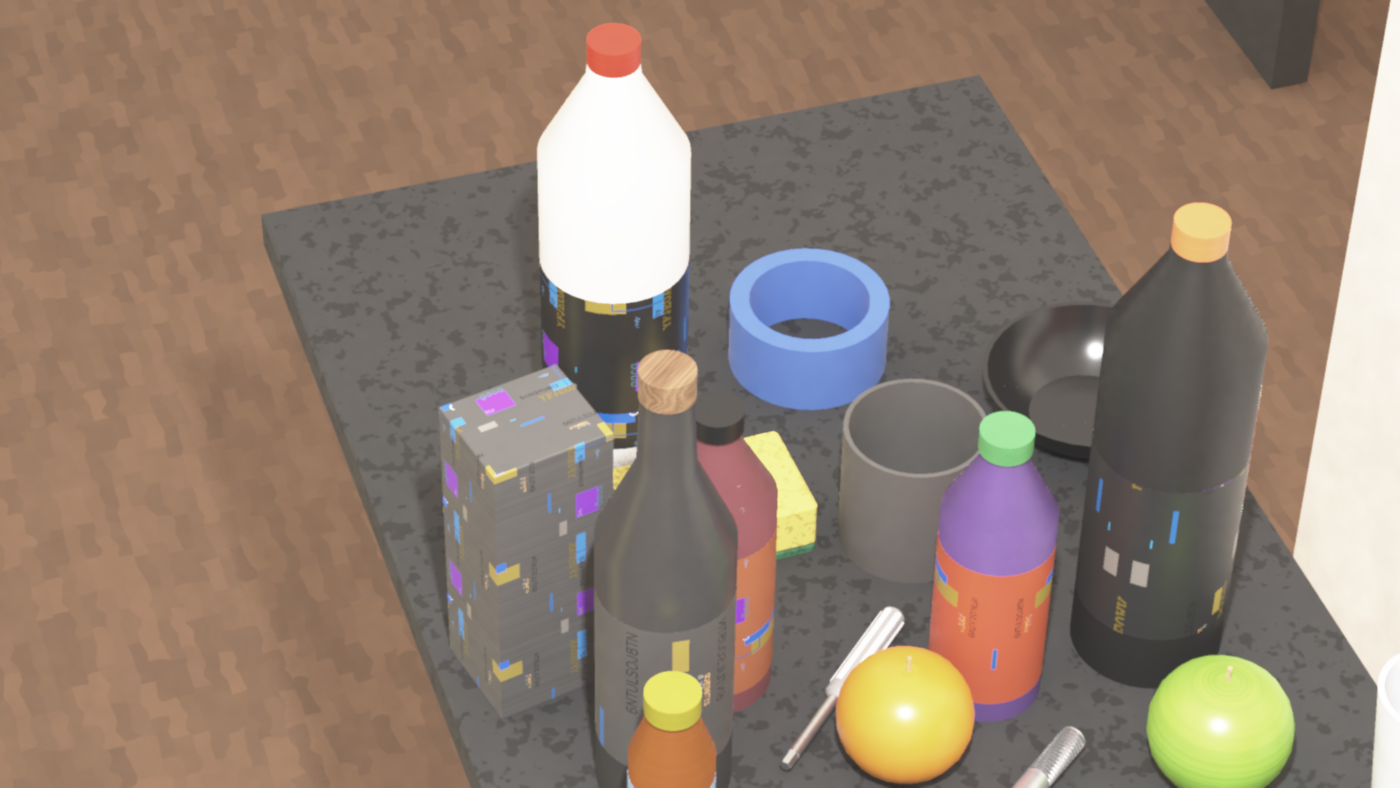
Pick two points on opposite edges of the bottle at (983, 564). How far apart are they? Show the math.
Actual size ≈ 6.4 cm
Edge pixels: (936, 560), (1052, 572)
Size in the image = √((1052 − 936)² + (572 − 560)²) = 117 px
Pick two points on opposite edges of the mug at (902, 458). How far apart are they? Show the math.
Actual size ≈ 11.9 cm
Edge pixels: (863, 569), (931, 381)
Size in the image = √((931 − 863)² + (569 − 381)²) = 200 px
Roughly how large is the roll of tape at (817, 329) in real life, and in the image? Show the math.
Actual size ≈ 9.8 cm
Edge pixels: (729, 327), (887, 331)
Size in the image = √((887 − 729)² + (331 − 327)²) = 158 px
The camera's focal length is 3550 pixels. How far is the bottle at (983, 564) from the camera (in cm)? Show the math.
Depth = focal length × actual size / size in the image = 3550 × 6.4 / 117 = 194.2 cm
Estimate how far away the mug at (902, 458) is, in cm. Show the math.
Depth = focal length × actual size / size in the image = 3550 × 11.9 / 200 = 211.2 cm
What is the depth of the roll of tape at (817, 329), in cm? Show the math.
Depth = focal length × actual size / size in the image = 3550 × 9.8 / 158 = 220.2 cm
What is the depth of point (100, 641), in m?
3.294
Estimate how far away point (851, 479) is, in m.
2.081
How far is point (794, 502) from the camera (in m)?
2.100
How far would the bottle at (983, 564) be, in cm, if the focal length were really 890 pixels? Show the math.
Depth = focal length × actual size / size in the image = 890 × 6.4 / 117 = 48.7 cm
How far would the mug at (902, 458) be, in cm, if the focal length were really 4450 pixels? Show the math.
Depth = focal length × actual size / size in the image = 4450 × 11.9 / 200 = 264.8 cm
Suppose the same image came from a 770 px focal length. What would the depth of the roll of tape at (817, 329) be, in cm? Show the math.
Depth = focal length × actual size / size in the image = 770 × 9.8 / 158 = 47.8 cm
